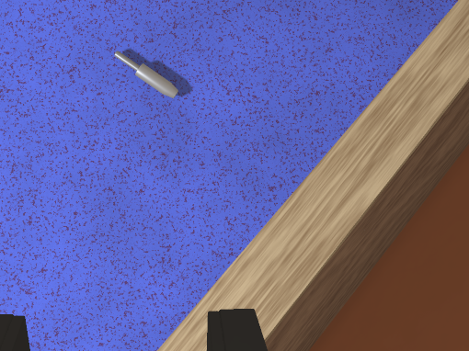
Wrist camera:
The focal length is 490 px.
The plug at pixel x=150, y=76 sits 220 millimeters from the gripper's fingertips.
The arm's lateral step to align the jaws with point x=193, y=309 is 25 millimeters to the right.
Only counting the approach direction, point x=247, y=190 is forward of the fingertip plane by 199 millimeters.
